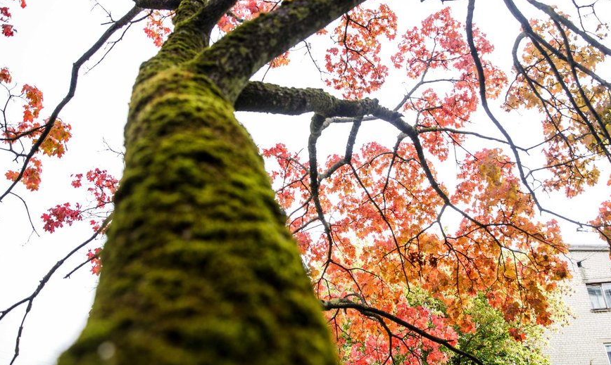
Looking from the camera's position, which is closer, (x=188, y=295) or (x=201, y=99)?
(x=188, y=295)

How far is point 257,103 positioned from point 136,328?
159 cm

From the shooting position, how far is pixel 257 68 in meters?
1.60

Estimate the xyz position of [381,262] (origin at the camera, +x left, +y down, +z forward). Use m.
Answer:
(-1.36, 1.42, 5.93)

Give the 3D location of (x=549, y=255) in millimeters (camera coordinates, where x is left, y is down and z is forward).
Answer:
(-3671, 1101, 4935)

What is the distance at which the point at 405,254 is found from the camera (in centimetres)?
553

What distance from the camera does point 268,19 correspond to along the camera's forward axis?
1.65 metres

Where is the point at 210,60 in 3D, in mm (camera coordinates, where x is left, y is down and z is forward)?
(407, -522, 1449)

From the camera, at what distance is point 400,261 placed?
17.9ft

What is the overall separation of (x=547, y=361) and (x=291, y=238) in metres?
19.2

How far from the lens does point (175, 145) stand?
0.96 meters

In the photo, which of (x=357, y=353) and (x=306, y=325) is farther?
(x=357, y=353)

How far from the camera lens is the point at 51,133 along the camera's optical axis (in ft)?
17.4

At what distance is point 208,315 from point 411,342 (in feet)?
22.2

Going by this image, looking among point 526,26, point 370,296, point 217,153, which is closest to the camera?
point 217,153

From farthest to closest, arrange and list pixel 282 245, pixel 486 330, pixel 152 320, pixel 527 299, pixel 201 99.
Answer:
pixel 486 330
pixel 527 299
pixel 201 99
pixel 282 245
pixel 152 320

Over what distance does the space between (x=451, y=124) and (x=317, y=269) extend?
4.39 metres

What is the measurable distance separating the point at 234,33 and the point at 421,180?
6108 millimetres

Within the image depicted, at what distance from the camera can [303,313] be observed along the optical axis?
0.67 metres

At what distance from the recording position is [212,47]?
1.50 m

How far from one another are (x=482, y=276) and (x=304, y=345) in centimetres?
564

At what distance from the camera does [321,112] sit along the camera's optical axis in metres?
2.87

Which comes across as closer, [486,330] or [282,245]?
[282,245]
